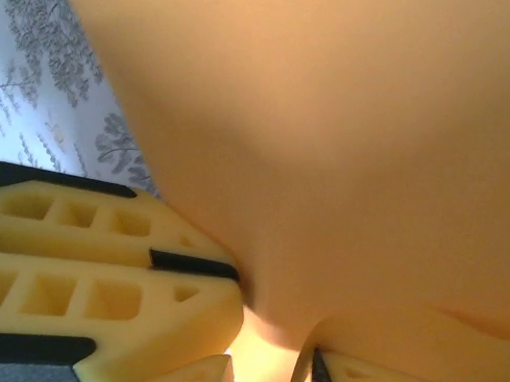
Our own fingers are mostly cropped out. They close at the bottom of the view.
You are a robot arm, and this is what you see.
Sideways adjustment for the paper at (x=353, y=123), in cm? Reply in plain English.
I need to move sideways to line up with the paper at (x=353, y=123), and the move is 1.2 centimeters right.

